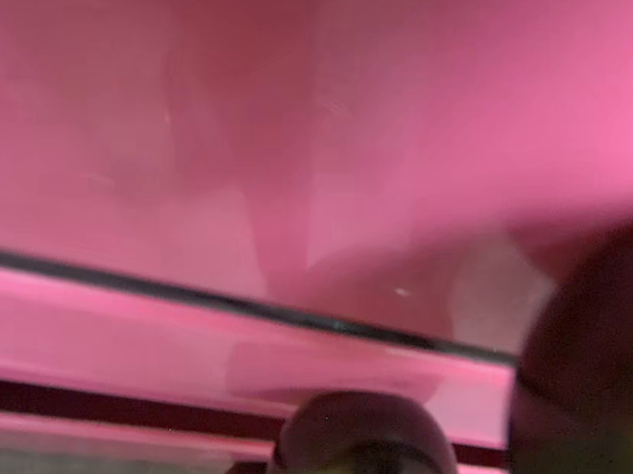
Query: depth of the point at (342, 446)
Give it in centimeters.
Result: 7.1
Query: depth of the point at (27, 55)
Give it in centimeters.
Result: 4.1
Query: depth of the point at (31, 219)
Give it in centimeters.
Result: 5.4
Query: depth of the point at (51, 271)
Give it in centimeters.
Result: 6.2
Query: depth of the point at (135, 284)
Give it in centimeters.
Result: 6.5
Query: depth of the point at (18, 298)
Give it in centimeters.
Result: 6.4
